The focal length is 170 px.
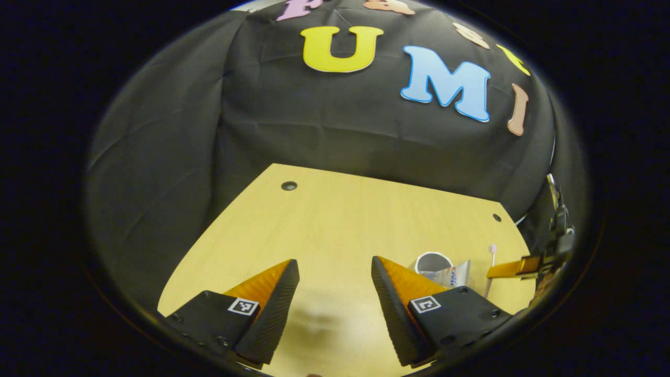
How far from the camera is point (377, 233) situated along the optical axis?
0.433 metres

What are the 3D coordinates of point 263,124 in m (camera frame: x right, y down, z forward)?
(-0.357, -0.379, 0.709)

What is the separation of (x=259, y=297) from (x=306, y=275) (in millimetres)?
265

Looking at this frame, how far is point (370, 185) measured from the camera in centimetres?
64.7

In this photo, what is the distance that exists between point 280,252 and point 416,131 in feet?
2.207

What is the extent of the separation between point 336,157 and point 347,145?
8.1 cm

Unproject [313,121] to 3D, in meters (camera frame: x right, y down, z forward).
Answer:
(-0.096, -0.348, 0.661)

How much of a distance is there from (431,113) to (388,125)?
19.3 cm

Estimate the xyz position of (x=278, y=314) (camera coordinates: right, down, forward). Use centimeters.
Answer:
(-3.5, 8.5, 7.2)

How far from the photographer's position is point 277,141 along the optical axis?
0.748 metres

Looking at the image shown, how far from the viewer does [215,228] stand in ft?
1.243

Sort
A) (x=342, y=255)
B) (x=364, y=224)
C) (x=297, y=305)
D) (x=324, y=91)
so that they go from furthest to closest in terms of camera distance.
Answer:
(x=324, y=91) > (x=364, y=224) > (x=342, y=255) > (x=297, y=305)

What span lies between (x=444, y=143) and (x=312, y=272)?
0.708 metres

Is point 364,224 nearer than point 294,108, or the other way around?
point 364,224

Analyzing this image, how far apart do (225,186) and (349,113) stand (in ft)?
2.934

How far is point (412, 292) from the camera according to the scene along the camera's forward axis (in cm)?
8.3

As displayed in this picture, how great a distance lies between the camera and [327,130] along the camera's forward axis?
0.670 metres

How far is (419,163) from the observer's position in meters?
0.651

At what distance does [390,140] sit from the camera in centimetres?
63.1

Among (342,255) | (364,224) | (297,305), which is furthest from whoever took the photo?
(364,224)

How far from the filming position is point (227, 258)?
0.310 meters

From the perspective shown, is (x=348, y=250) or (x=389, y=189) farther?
(x=389, y=189)

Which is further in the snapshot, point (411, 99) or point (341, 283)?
point (411, 99)
